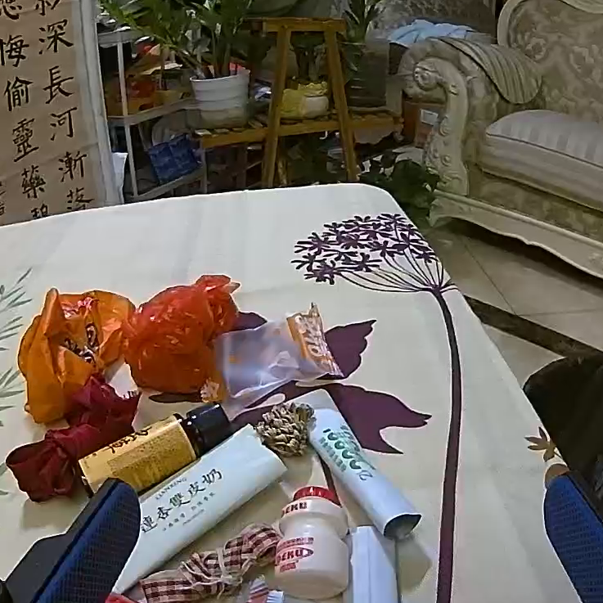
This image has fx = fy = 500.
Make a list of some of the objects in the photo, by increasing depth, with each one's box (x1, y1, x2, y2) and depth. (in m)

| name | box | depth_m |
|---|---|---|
| small white plastic bottle | [274, 486, 349, 600] | 0.158 |
| dark red cloth | [6, 374, 139, 502] | 0.187 |
| white snack packet | [112, 426, 286, 593] | 0.187 |
| yellow bottle | [79, 403, 231, 493] | 0.195 |
| teal and white tube | [308, 407, 421, 539] | 0.217 |
| orange plastic bag | [125, 275, 238, 394] | 0.231 |
| orange plastic bag | [18, 289, 134, 424] | 0.244 |

